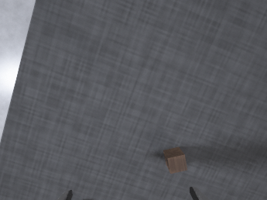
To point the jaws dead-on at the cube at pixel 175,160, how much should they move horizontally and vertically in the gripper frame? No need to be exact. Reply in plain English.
2 inches right and 0 inches up, roughly.
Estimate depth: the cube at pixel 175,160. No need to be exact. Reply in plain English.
The camera is 7 inches from the cube at pixel 175,160.
